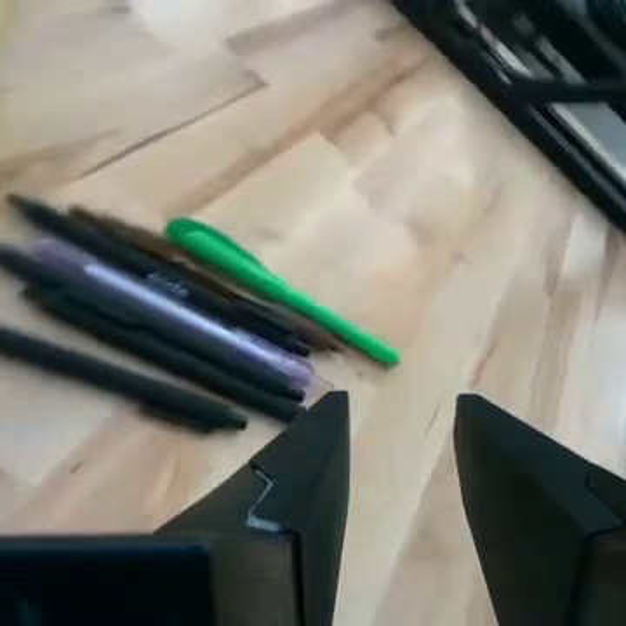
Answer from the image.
For a robot that picked up the dark pen located at (176,406), which way would it carry it to reach the purple pen located at (53,251), left or right in the frame? Format: JSON
Answer: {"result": "left"}
Measured from the purple pen located at (53,251), is the dark pen located at (176,406) up or down in the camera frame? Format: JSON
Answer: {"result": "down"}
